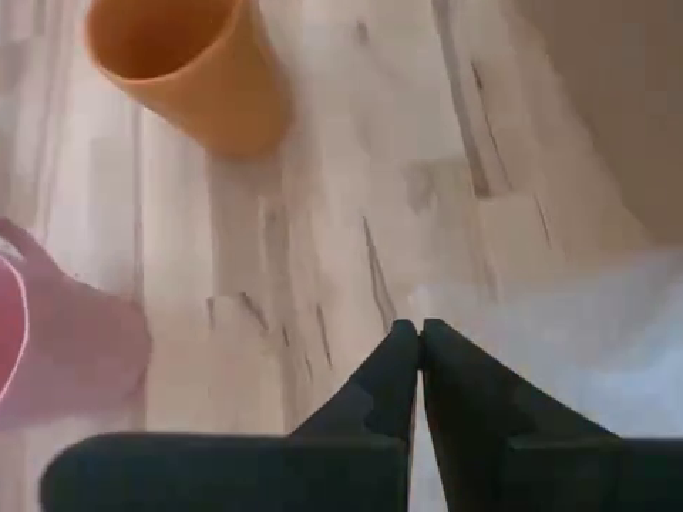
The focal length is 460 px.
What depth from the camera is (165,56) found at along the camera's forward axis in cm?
28.7

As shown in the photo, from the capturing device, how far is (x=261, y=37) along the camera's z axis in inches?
10.33

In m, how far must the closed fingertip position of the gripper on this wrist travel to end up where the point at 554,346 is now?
0.16

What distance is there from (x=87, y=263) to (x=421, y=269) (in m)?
0.23

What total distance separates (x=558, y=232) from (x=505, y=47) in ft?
0.42

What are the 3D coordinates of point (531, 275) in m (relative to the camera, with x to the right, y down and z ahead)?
(0.106, 0.011, 0.249)

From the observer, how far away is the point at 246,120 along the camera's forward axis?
0.919 ft

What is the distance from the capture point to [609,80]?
0.27 m

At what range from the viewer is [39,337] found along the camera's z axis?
21.2 cm

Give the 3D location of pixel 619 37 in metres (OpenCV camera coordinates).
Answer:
(0.171, -0.134, 0.270)

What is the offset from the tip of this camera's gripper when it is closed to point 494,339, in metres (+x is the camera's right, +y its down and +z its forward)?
(0.065, 0.026, 0.137)

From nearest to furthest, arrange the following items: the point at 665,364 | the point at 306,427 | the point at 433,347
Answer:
1. the point at 306,427
2. the point at 433,347
3. the point at 665,364

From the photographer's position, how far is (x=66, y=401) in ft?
0.78

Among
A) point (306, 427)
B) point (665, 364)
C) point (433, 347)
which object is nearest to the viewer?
point (306, 427)

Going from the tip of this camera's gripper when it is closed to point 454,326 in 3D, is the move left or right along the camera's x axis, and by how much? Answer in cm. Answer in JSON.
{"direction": "right", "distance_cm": 4.5}

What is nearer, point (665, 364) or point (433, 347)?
point (433, 347)

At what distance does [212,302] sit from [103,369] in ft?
0.23

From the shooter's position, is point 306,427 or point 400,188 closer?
point 306,427

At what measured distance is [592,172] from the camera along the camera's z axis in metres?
0.26

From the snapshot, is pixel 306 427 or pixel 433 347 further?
pixel 433 347

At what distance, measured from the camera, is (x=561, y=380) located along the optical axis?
231mm

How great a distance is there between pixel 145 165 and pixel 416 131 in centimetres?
19.0

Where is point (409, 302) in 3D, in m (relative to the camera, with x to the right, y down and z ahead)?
(0.039, 0.026, 0.262)

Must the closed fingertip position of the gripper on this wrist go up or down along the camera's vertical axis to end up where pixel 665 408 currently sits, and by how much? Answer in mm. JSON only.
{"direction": "down", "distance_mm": 57}

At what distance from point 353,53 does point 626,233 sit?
20.8 cm

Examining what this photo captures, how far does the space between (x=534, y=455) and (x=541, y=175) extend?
244 mm

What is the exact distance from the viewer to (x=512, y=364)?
9.42 inches
